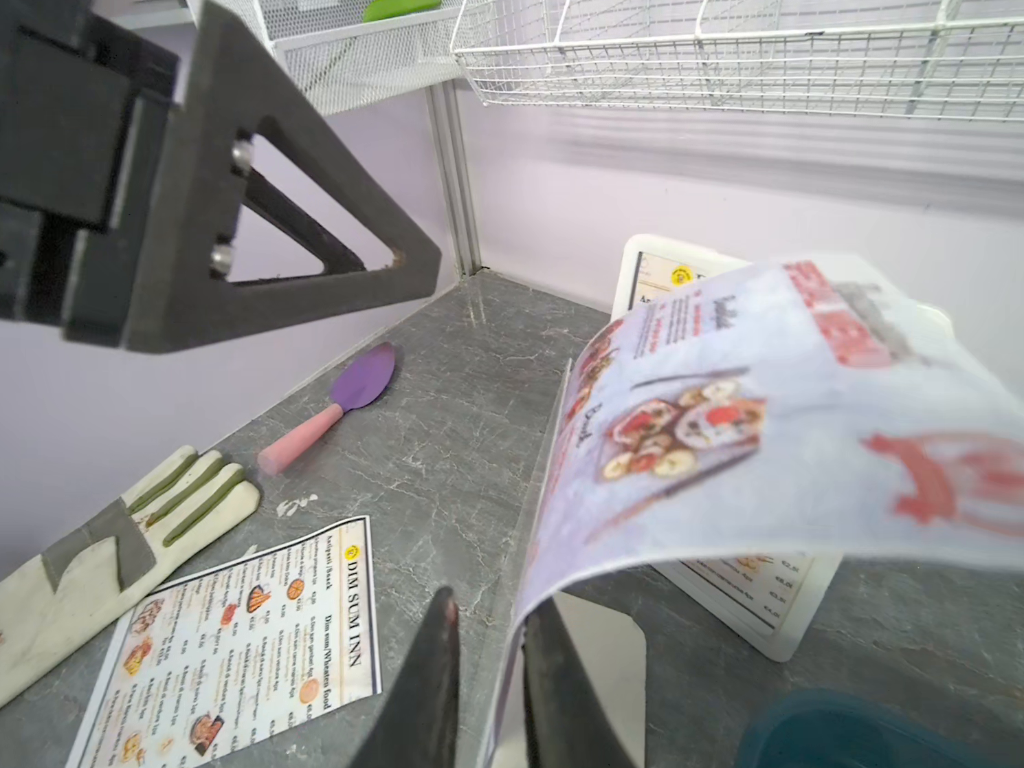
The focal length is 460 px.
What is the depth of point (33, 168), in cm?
7.8
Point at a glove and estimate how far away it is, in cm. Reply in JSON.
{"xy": [72, 582], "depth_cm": 40.1}
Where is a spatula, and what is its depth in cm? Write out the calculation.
Position in the image: (336, 410)
Opposite edges: (267, 474), (395, 350)
Apparent size = sqrt((395 - 267)^2 + (474 - 350)^2) = 178 px
True size: about 21.3 cm
Distance from the camera = focal length * true size / apparent size = 460 * 21.3 / 178 = 55.0 cm
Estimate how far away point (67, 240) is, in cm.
8.3
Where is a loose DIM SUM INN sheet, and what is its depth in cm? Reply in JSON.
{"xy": [250, 654], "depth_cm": 34.1}
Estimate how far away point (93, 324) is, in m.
0.08
